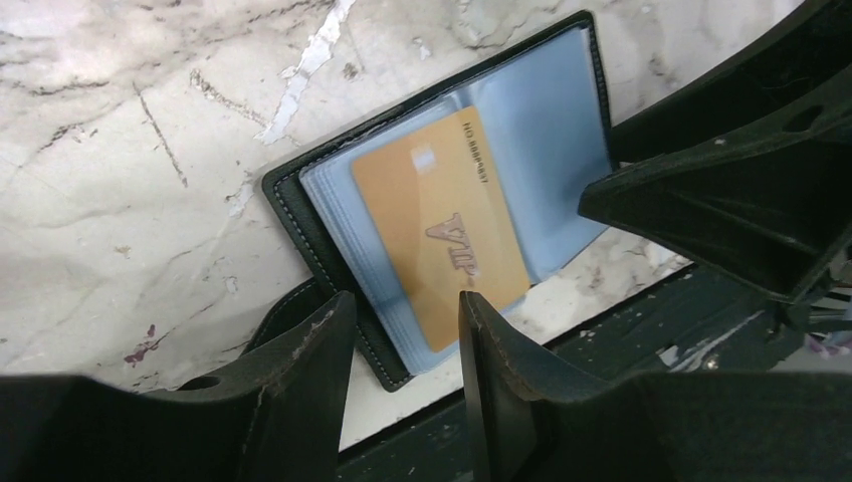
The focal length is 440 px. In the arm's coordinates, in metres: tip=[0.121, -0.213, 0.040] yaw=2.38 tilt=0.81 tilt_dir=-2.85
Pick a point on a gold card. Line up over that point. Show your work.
Gold card: at (427, 181)
Going straight down, the gripper lands at: (388, 287)
Offset right in the picture ≈ 0.014 m
Offset up in the picture ≈ 0.039 m
Picture right, in the arm's axes = (cos(yaw), sin(yaw)) = (cos(2.38), sin(2.38)) = (-0.724, 0.690)
Picture up, in the arm's axes = (-sin(yaw), cos(yaw)) = (-0.690, -0.724)
Move = offset right · picture right + offset up · picture up = 0.014 · (-0.724, 0.690) + 0.039 · (-0.690, -0.724) = (-0.037, -0.019) m
Goal = tip + move = (0.121, -0.213) + (-0.037, -0.019) = (0.084, -0.232) m
Distance to move = √((-0.037)² + (-0.019)²) = 0.042 m
Lined up before moving (within 0.02 m)? 0.042 ≥ 0.02, so no
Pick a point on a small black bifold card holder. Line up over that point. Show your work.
Small black bifold card holder: at (333, 280)
Going straight down, the gripper lands at: (388, 287)
Offset right in the picture ≈ -0.020 m
Offset up in the picture ≈ 0.004 m
Picture right, in the arm's axes = (cos(yaw), sin(yaw)) = (cos(2.38), sin(2.38)) = (-0.724, 0.690)
Picture up, in the arm's axes = (-sin(yaw), cos(yaw)) = (-0.690, -0.724)
Move = offset right · picture right + offset up · picture up = -0.020 · (-0.724, 0.690) + 0.004 · (-0.690, -0.724) = (0.012, -0.017) m
Goal = tip + move = (0.121, -0.213) + (0.012, -0.017) = (0.133, -0.230) m
Distance to move = √(0.012² + (-0.017)²) = 0.021 m
Lined up before moving (within 0.02 m)? 0.021 ≥ 0.02, so no
